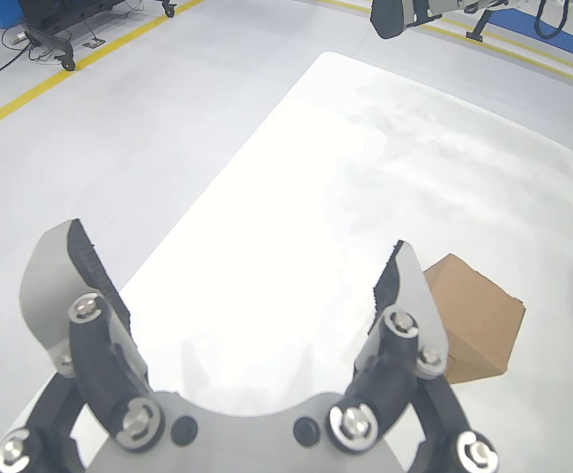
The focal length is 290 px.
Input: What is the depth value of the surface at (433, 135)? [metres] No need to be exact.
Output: It's 0.55 metres away.
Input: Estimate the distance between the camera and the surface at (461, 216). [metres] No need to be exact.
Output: It's about 0.46 metres away.
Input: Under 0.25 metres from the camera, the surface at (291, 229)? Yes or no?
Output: No.
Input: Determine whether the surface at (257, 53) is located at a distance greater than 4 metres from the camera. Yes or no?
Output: No.
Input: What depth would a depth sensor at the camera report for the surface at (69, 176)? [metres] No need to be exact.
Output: 1.09 metres or so.
